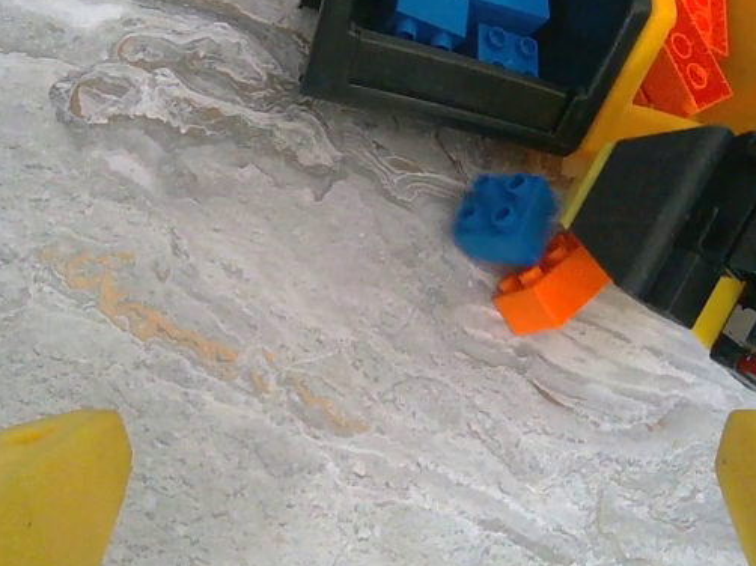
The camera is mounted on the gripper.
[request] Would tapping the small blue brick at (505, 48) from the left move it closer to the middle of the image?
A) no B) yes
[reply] A
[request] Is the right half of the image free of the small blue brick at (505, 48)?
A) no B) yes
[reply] A
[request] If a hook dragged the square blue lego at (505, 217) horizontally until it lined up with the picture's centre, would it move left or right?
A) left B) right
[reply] A
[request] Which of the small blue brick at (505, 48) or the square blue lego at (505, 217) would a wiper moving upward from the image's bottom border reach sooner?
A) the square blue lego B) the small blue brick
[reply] A
